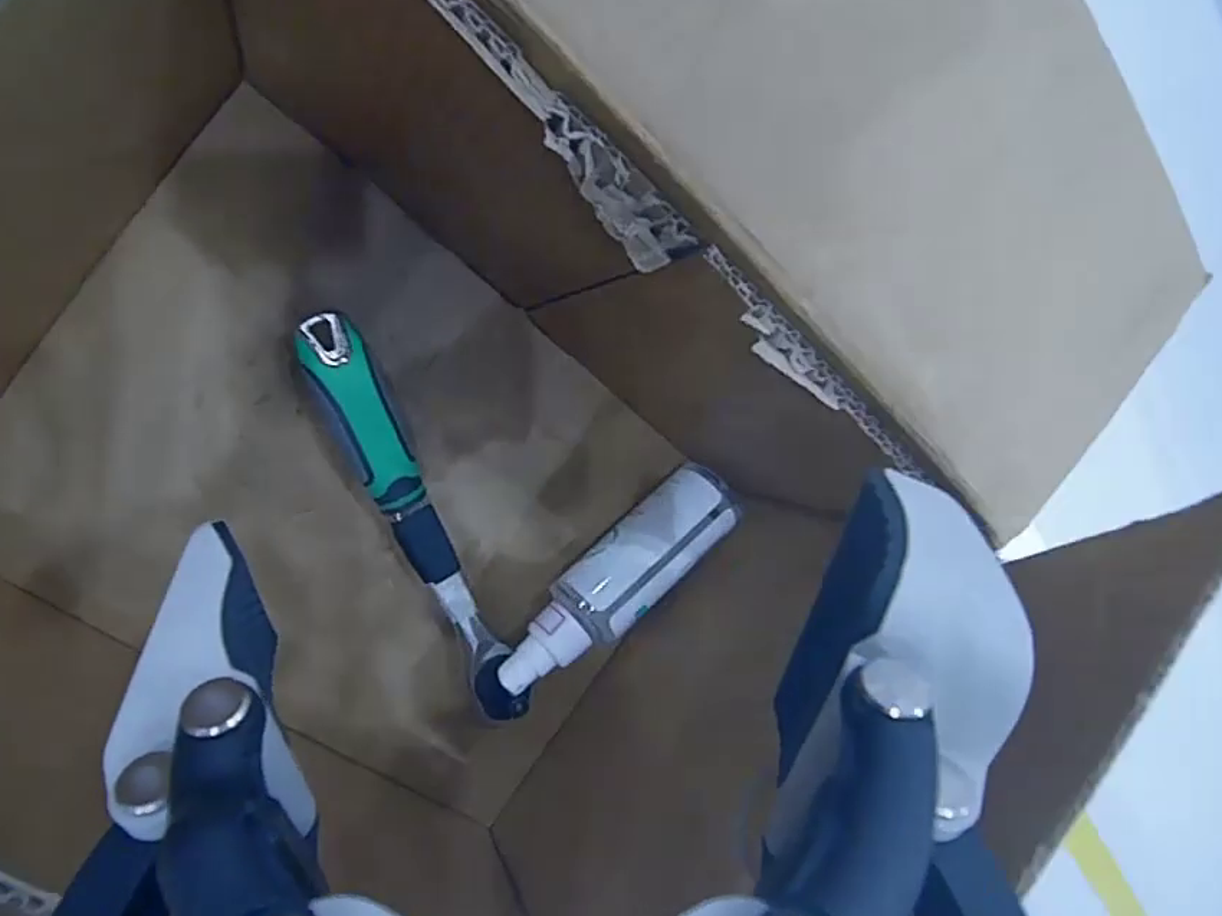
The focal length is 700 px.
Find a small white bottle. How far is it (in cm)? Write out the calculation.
Location: (640, 560)
Opposite edges: (506, 689), (720, 480)
Apparent size = sqrt((720 - 506)**2 + (689 - 480)**2) = 299 px
Physical size ~ 14.1 cm
Depth = focal length * physical size / apparent size = 700 * 14.1 / 299 = 33.0 cm
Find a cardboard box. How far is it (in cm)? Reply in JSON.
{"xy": [161, 69], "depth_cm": 21.3}
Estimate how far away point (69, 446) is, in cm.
27.8
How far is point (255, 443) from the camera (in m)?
0.301
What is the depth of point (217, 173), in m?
0.278
